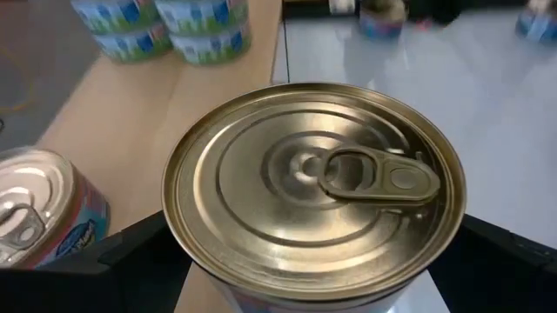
The distance between the lens and pixel (442,87) is 44.2 centimetres.
When pixel (459,65) and pixel (49,209) are compared by camera distance, the farther is pixel (459,65).
Pixel (365,291) sits 6.3 centimetres from the camera.
The estimated distance from pixel (16,52) to pixel (459,65) is 306.9 centimetres.
